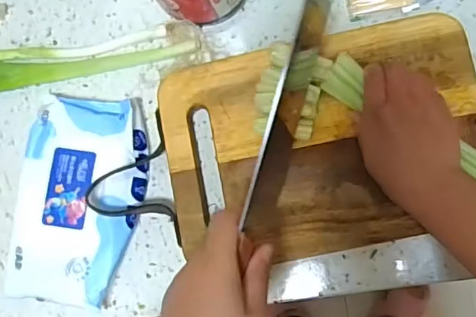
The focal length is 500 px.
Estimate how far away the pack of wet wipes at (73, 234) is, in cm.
49.0
